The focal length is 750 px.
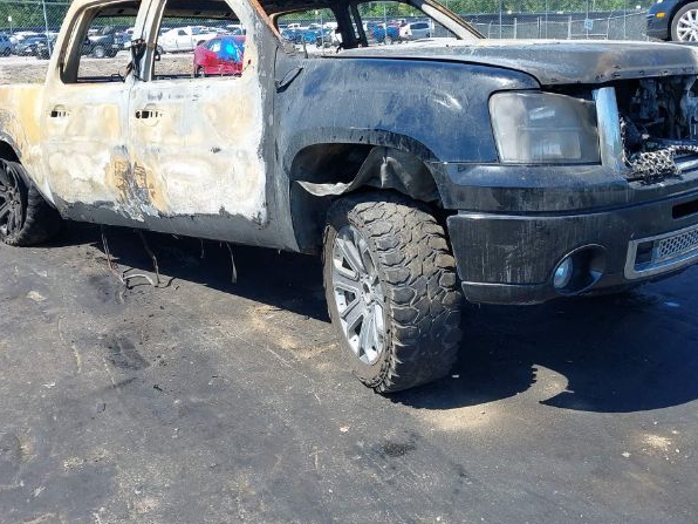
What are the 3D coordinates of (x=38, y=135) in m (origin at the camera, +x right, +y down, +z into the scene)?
(-2.07, -0.84, 4.99)

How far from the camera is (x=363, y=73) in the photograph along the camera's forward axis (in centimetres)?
307

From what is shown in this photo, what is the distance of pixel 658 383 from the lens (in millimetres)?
3382

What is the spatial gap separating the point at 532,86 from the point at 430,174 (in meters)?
0.53

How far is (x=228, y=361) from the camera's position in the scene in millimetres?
3747

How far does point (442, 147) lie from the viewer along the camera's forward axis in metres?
2.78

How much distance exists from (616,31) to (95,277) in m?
28.5

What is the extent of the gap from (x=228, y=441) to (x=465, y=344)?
1.39 meters

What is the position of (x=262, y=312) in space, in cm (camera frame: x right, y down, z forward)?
(-50, 29, 440)

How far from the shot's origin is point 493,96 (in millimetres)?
2715

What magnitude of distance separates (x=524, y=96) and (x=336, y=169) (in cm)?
107

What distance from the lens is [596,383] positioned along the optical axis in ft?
11.2

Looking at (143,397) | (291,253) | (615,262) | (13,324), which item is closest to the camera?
(615,262)

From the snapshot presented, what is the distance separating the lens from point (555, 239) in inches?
106

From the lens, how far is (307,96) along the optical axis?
3271 millimetres

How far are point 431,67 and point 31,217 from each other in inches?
150

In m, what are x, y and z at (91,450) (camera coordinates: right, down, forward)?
(-1.01, 0.74, 3.00)

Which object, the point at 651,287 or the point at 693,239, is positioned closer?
the point at 693,239

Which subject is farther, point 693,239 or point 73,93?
point 73,93

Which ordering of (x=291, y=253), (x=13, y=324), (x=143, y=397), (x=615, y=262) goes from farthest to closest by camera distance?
(x=291, y=253), (x=13, y=324), (x=143, y=397), (x=615, y=262)

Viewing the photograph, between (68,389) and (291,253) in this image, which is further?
(291,253)

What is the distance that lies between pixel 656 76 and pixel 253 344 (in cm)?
231

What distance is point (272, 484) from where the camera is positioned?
2.75 m
